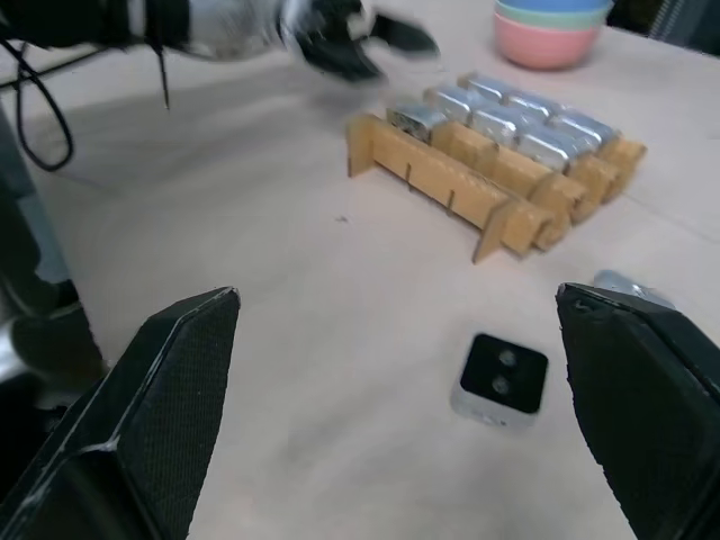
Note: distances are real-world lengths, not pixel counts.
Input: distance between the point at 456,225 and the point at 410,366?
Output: 13.3 cm
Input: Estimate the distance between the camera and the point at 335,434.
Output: 22.5 cm
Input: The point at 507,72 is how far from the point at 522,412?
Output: 46.7 cm
